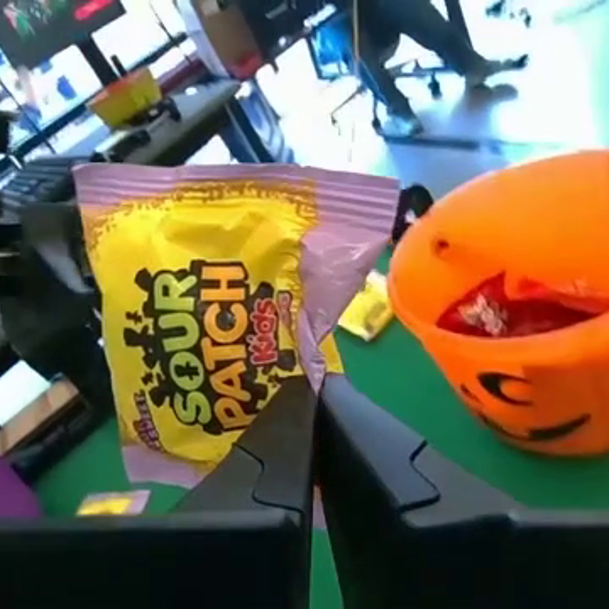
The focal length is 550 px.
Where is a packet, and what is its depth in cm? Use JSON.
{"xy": [235, 247], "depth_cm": 11.4}
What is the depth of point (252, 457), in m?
0.069
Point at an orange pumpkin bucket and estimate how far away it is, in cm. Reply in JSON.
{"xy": [582, 388], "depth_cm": 28.7}
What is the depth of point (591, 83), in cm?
240.5
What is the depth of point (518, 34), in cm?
321.3
